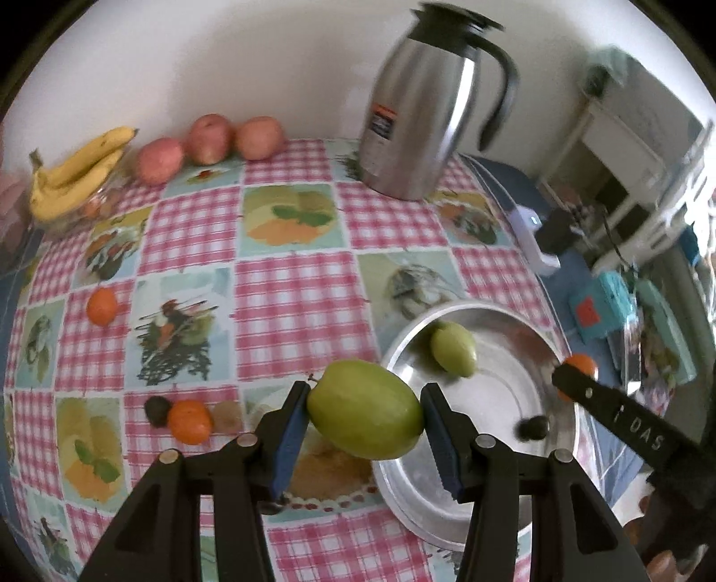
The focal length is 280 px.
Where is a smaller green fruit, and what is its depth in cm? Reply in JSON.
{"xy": [453, 348], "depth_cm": 21.8}
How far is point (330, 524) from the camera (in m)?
0.166
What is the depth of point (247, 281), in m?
0.242
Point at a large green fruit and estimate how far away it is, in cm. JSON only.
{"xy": [361, 407], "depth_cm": 9.1}
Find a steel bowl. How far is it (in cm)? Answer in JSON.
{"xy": [510, 388], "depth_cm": 24.5}
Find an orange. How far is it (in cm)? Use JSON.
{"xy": [190, 419], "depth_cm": 15.7}
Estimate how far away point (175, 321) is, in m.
0.210
